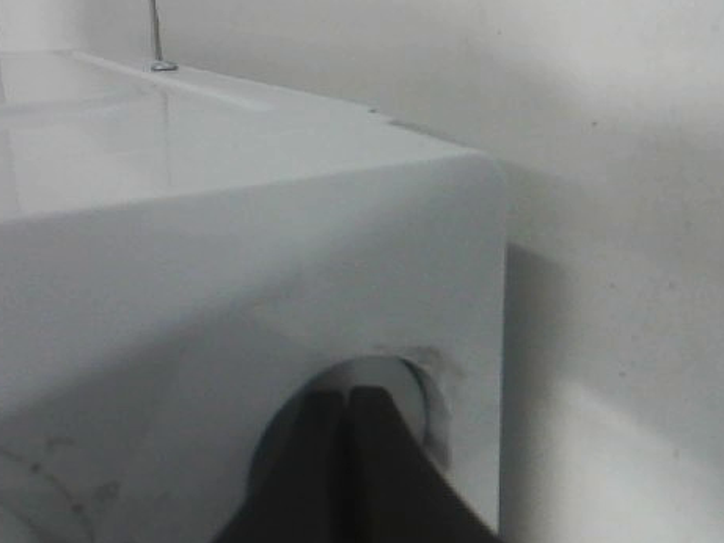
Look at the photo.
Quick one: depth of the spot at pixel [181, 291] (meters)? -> 0.097 meters
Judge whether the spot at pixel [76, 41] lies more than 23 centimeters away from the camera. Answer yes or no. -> yes
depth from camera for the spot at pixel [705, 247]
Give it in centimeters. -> 11.3 centimeters
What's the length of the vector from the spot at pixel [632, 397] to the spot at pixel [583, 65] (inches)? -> 2.1 inches
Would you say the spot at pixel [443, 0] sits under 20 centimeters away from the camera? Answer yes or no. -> yes
